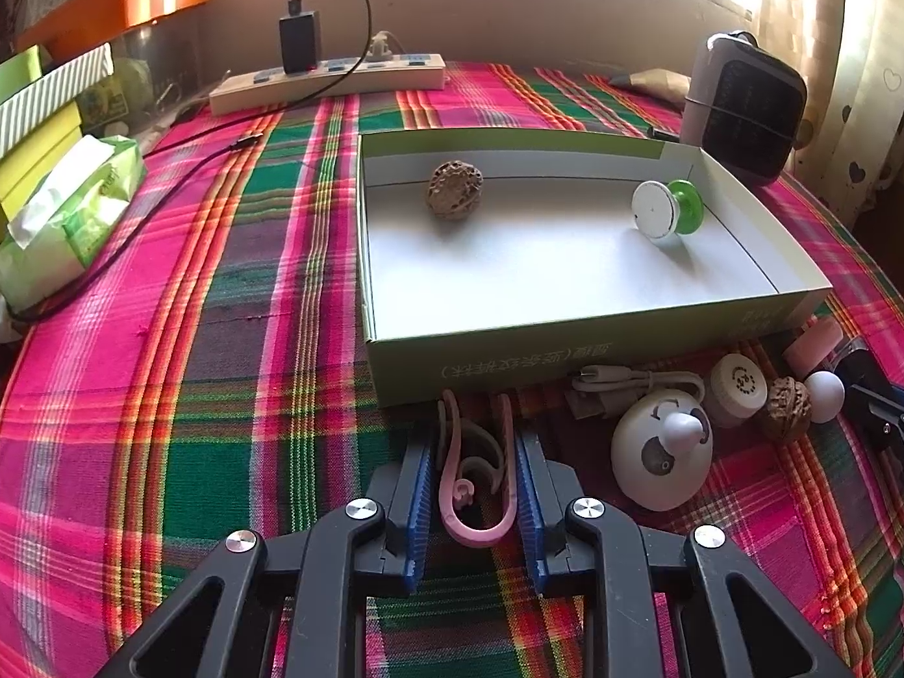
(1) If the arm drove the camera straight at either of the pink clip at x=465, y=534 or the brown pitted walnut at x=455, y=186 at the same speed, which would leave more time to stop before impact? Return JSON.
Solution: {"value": "the brown pitted walnut"}
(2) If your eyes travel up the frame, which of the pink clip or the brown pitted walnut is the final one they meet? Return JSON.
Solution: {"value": "the brown pitted walnut"}
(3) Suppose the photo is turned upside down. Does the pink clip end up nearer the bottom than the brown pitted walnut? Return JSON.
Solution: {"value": "no"}
